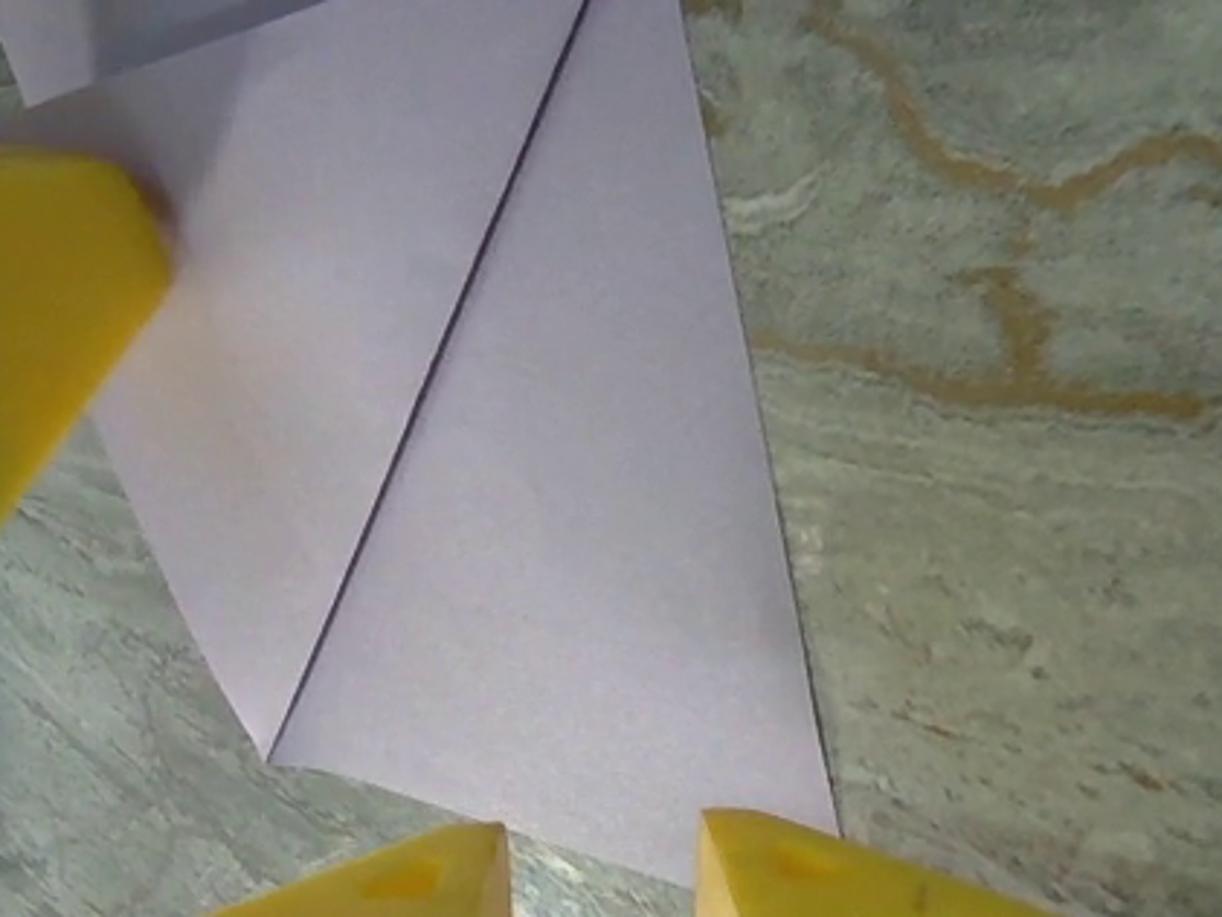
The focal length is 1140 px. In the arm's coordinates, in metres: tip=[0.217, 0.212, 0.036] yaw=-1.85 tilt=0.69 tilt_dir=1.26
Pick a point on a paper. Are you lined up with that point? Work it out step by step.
Paper: at (410, 120)
Going straight down, the gripper lands at: (759, 728)
Offset right in the picture ≈ -0.040 m
Offset up in the picture ≈ 0.054 m
Picture right, in the arm's axes = (cos(yaw), sin(yaw)) = (cos(-1.85), sin(-1.85)) = (-0.276, -0.961)
Picture up, in the arm's axes = (-sin(yaw), cos(yaw)) = (0.961, -0.276)
Move = offset right × picture right + offset up × picture up = -0.040 × (-0.276, -0.961) + 0.054 × (0.961, -0.276) = (0.063, 0.024) m
Goal = tip + move = (0.217, 0.212) + (0.063, 0.024) = (0.280, 0.236) m
Distance to move = √(0.063² + 0.024²) = 0.067 m
Lined up (within 0.02 m)? 0.067 ≥ 0.02, so no
